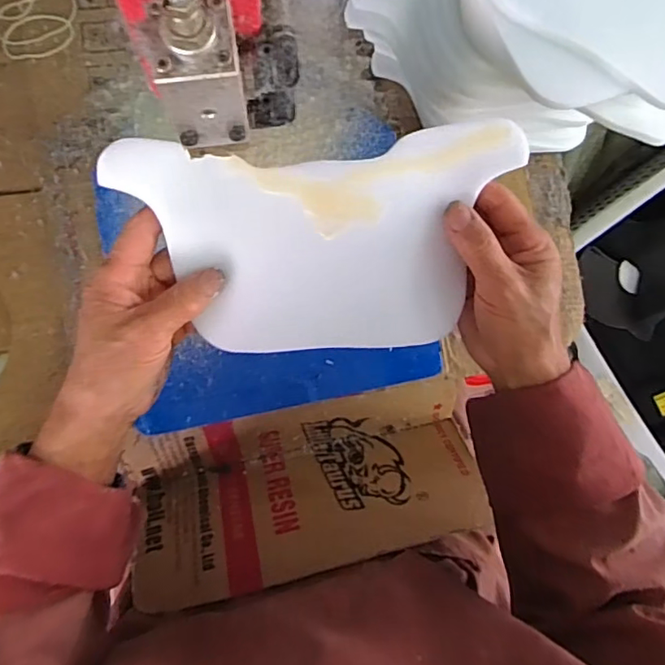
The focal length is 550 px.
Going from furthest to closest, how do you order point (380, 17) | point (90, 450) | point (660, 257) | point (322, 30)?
point (660, 257), point (322, 30), point (380, 17), point (90, 450)

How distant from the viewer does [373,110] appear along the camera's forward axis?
551 millimetres

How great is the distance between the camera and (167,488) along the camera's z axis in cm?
56.8

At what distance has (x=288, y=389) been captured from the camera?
528mm

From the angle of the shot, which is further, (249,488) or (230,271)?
(249,488)

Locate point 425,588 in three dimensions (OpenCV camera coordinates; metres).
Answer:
(0.064, 0.175, 0.374)

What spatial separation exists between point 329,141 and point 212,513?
385 millimetres

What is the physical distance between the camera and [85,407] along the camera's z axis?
0.328 metres

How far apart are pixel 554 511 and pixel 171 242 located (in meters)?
0.309

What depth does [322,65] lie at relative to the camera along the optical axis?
553 mm

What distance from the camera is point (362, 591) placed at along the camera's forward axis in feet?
1.247

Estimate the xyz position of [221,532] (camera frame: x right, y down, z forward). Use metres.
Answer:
(-0.106, 0.192, 0.524)

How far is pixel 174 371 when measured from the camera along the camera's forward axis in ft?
1.688

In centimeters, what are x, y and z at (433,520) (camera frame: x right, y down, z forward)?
(9.6, 17.8, 51.8)

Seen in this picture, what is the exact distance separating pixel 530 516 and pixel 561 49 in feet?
1.103

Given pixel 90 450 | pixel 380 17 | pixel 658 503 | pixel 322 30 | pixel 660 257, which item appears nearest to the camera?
pixel 90 450

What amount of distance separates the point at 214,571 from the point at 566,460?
0.320 metres

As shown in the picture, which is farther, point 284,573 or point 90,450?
point 284,573

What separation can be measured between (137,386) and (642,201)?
581 mm

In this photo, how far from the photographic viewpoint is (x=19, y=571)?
31.4 cm

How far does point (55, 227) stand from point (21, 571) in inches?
12.26

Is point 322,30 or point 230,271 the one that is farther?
point 322,30

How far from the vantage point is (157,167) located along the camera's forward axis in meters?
0.328
